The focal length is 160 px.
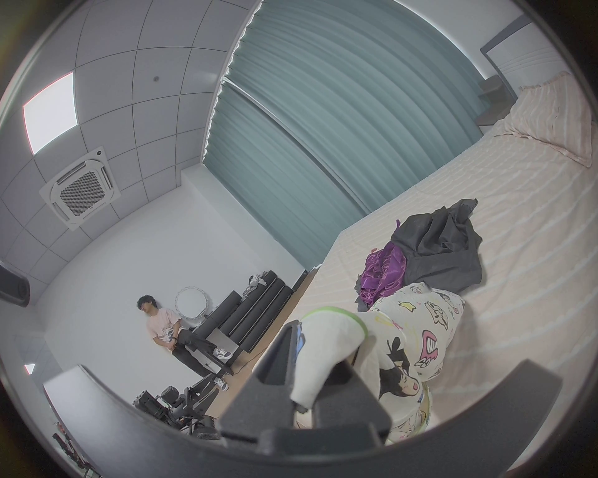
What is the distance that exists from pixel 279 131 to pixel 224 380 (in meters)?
3.339

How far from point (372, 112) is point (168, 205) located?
3.289 metres

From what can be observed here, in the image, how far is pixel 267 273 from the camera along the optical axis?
2565 millimetres

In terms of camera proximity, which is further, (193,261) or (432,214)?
(193,261)

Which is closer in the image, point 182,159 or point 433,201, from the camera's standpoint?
point 433,201

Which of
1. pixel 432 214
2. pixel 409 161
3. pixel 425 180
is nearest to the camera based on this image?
pixel 432 214

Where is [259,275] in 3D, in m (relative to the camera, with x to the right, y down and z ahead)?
(-0.650, 0.611, 2.608)

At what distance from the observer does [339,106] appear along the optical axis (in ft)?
3.934

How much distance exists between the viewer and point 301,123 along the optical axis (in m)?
1.456

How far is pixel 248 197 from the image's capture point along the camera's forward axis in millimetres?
2541

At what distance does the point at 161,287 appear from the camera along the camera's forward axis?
188.8 centimetres

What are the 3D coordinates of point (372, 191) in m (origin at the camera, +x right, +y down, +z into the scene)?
(0.755, -0.493, 1.537)

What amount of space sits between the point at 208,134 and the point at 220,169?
639 mm

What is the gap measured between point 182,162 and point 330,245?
9.310 feet

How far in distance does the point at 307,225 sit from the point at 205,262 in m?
1.751

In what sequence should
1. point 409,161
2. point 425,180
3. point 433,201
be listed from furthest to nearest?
point 409,161, point 425,180, point 433,201

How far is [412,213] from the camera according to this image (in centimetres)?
77.0

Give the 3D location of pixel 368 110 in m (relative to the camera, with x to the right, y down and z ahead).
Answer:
(0.612, -1.124, 1.101)

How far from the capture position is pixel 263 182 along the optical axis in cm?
221.8

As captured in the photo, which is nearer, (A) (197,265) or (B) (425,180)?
(B) (425,180)

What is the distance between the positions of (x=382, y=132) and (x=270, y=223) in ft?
6.664

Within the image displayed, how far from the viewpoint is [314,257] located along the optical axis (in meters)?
2.612

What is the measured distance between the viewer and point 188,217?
2.499 metres
